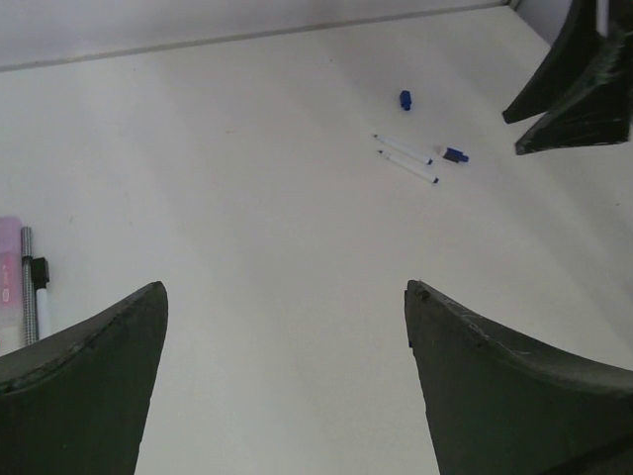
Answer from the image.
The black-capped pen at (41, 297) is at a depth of 15.2 inches.
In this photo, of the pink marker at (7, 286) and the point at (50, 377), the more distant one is the pink marker at (7, 286).
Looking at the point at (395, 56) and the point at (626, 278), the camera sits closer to the point at (626, 278).
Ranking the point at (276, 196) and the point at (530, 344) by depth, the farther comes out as the point at (276, 196).
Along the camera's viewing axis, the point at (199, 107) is 21.9 inches out.
